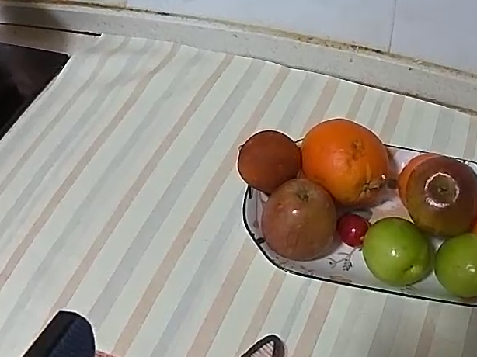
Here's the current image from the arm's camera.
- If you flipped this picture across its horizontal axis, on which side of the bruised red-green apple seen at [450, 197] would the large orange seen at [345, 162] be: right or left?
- Left
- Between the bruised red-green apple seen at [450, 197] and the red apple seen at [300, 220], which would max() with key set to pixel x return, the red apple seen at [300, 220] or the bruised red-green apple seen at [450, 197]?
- The bruised red-green apple
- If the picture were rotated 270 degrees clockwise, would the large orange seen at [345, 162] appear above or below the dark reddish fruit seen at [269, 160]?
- Above
